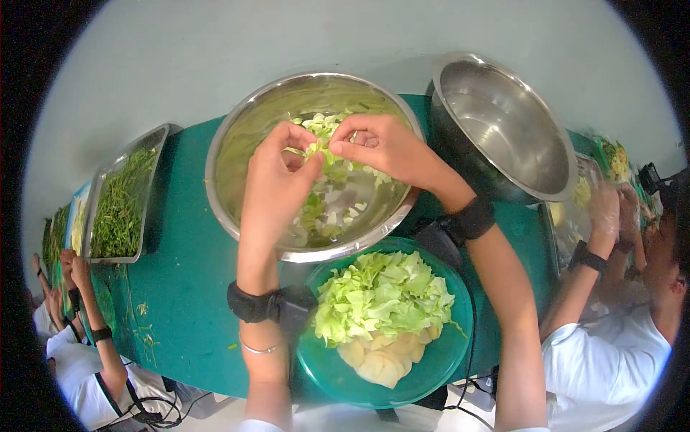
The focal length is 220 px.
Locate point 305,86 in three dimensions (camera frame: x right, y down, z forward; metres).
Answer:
(-0.085, -0.230, 0.296)

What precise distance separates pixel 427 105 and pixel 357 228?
22.2 cm

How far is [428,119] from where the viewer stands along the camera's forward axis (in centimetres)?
29.0

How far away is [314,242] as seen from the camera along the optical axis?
31.6 cm

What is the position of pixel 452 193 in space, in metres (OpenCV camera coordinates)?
(0.096, -0.037, 0.207)

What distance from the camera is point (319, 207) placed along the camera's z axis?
0.33m

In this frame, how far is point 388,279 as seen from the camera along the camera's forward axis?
0.27m

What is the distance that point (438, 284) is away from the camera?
27.3 centimetres

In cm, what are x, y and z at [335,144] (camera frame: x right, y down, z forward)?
(-2.4, -9.3, 22.8)

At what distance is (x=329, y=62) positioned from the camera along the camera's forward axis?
0.36 metres

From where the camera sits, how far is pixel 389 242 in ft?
0.91

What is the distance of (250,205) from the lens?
17.4 centimetres

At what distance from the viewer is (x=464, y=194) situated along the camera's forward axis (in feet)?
0.68
